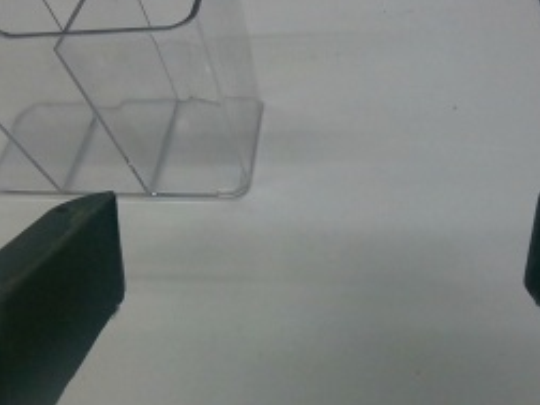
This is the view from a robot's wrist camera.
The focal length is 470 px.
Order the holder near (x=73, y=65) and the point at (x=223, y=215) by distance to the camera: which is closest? holder near (x=73, y=65)
